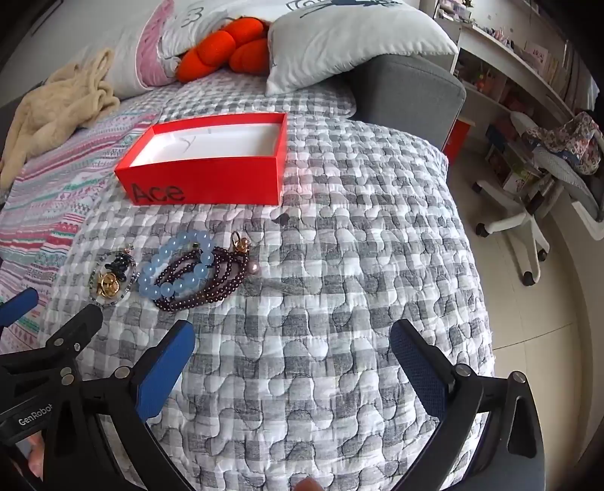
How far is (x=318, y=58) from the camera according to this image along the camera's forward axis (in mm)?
317

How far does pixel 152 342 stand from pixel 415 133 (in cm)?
51.0

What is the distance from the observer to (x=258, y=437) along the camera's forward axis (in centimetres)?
11.7

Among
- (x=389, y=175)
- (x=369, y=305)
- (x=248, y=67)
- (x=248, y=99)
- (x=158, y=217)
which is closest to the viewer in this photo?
(x=369, y=305)

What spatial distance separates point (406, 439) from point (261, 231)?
0.690 ft

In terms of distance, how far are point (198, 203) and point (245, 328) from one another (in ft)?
0.46

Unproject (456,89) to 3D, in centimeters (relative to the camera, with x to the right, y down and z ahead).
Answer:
(28.9, -29.6, 25.7)

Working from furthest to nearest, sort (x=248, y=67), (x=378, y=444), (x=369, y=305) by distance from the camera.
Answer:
(x=248, y=67), (x=369, y=305), (x=378, y=444)

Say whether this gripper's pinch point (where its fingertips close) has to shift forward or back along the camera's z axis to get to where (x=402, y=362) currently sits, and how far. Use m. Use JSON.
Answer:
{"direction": "back", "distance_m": 0.041}

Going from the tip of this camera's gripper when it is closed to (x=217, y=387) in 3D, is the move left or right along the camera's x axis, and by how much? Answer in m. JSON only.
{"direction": "left", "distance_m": 0.055}

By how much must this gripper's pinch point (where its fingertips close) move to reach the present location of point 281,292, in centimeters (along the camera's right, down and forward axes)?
(-1.2, -0.8, 4.5)

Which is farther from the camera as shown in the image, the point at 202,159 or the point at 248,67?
the point at 248,67

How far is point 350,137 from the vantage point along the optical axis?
29.7 centimetres

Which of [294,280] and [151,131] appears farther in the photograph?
[151,131]

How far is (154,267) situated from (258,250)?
9.8cm

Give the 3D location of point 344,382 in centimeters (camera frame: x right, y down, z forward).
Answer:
(3.3, 8.7, 13.9)

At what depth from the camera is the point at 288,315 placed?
0.17 m

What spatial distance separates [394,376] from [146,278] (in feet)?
0.70

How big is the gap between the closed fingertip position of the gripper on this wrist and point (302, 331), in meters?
0.03

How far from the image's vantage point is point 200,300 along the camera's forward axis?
0.537ft

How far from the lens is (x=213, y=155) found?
0.707 ft

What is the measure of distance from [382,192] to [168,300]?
24.0cm

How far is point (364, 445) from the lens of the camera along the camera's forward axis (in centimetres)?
11.2

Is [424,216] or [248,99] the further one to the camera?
[248,99]

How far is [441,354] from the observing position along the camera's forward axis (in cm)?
7.1

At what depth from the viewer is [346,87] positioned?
18.03 inches

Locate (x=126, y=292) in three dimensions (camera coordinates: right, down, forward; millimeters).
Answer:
(-153, 34, 167)
